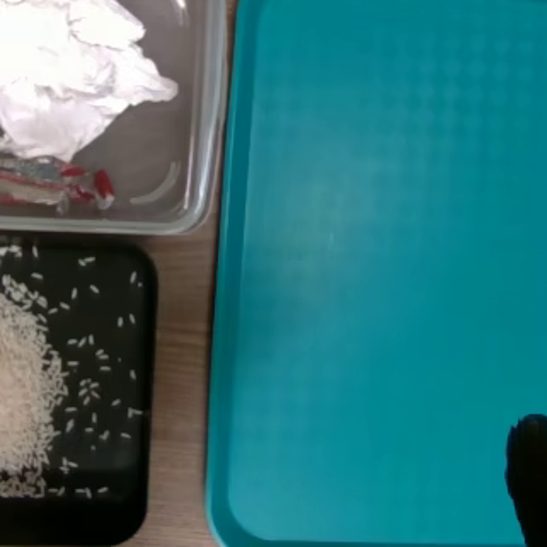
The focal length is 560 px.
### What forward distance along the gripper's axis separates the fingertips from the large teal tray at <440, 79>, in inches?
12.7 in

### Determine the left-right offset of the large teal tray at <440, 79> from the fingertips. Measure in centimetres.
right 13.4 cm

